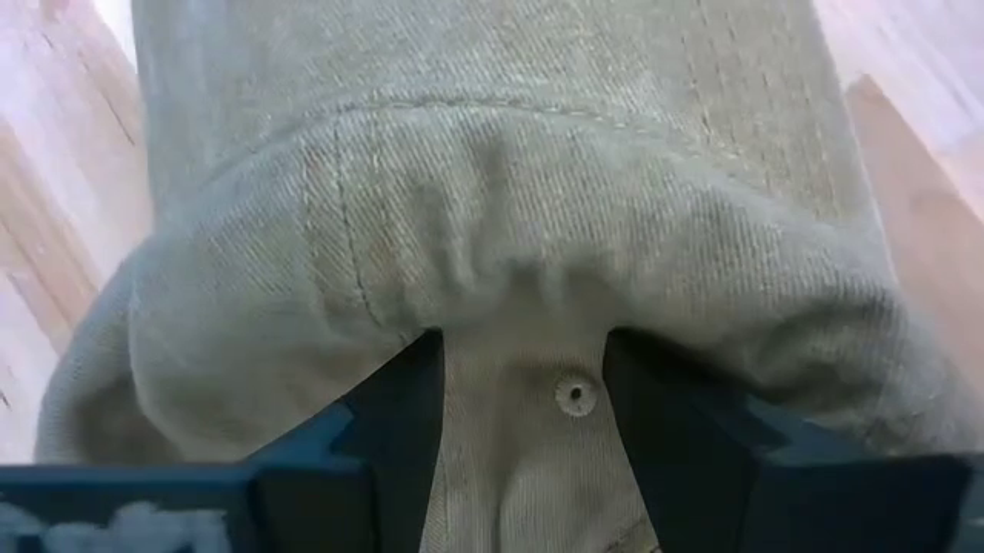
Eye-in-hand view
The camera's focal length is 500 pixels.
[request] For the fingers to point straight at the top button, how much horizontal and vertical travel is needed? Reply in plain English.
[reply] To center the top button on the tool axis, the gripper moves 0.3 inches to the right and 0.2 inches down.
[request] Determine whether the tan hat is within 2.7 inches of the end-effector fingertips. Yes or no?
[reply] yes
